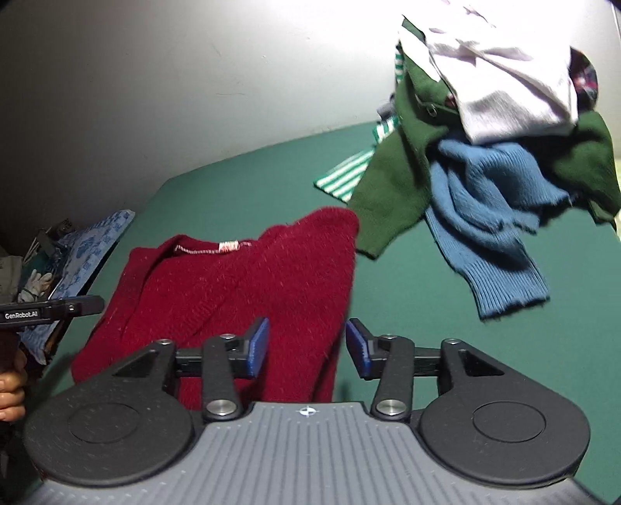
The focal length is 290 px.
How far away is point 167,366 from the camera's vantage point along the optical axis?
0.072m

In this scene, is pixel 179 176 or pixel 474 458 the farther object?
pixel 179 176

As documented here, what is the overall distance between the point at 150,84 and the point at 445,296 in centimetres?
64.9

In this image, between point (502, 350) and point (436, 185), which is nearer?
point (502, 350)

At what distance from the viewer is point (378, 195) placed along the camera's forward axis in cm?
30.3

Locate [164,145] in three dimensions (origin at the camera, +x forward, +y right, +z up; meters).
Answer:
(0.584, -0.336, 0.250)

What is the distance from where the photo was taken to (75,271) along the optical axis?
539 mm

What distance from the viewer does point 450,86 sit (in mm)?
237

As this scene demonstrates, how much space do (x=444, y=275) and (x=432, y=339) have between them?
60mm

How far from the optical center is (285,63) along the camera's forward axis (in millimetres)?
432

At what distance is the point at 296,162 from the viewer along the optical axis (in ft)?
1.511

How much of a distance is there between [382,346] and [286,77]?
1.637 feet

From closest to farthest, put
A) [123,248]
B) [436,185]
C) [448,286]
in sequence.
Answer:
[448,286], [436,185], [123,248]

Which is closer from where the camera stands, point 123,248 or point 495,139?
point 495,139

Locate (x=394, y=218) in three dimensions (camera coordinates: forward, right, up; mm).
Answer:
(284, 87, 35)

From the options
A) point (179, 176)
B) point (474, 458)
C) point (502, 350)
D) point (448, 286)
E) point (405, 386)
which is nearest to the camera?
point (474, 458)

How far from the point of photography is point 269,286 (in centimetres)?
20.5

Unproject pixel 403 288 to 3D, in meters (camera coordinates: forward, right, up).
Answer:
(0.233, 0.079, -0.030)

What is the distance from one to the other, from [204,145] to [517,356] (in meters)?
0.643

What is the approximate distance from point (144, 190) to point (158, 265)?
517 millimetres

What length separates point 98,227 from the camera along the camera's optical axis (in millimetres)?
661

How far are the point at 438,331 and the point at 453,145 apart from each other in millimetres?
177

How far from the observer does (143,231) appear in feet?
1.614
